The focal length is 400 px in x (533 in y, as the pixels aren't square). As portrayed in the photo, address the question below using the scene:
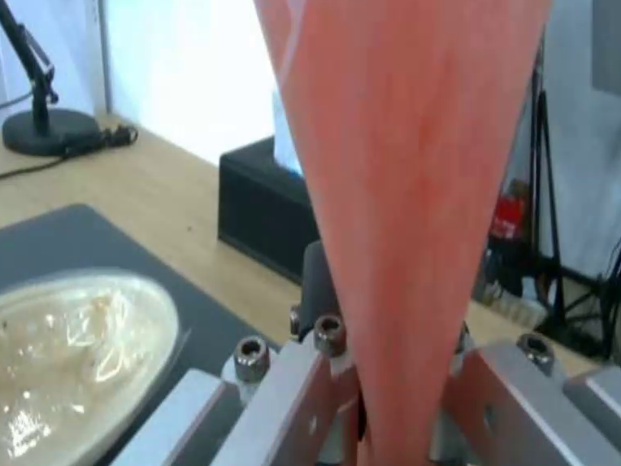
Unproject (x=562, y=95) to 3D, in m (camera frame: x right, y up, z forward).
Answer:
(1.418, 0.579, 2.142)

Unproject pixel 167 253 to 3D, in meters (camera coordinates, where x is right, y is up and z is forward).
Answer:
(-0.185, -0.020, 0.522)

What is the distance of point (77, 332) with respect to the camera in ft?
1.10

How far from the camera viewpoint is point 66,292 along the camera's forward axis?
33.3 centimetres

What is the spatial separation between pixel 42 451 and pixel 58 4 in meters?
0.82

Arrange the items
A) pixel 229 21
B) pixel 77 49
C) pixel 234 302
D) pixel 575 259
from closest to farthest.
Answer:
pixel 234 302
pixel 229 21
pixel 77 49
pixel 575 259

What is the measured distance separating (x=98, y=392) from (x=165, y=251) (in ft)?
0.75

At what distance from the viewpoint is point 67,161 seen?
0.68m

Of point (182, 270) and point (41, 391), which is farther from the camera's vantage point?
point (182, 270)

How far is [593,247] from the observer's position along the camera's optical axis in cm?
221.2

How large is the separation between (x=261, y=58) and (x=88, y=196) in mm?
306

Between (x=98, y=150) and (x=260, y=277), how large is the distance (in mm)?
415

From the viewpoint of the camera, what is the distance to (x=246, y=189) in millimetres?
502

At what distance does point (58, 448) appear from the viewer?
274mm

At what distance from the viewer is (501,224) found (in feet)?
6.88

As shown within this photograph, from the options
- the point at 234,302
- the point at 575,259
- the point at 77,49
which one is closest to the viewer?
the point at 234,302

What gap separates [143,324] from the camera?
0.33 m

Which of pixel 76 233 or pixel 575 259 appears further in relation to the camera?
pixel 575 259

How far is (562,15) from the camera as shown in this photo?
2057 mm

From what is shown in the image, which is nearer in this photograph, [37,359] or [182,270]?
[37,359]

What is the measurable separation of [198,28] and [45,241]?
37.1cm

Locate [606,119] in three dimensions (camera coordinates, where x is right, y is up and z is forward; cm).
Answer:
(160.9, 46.1, 205.5)

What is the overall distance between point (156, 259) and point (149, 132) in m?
0.40
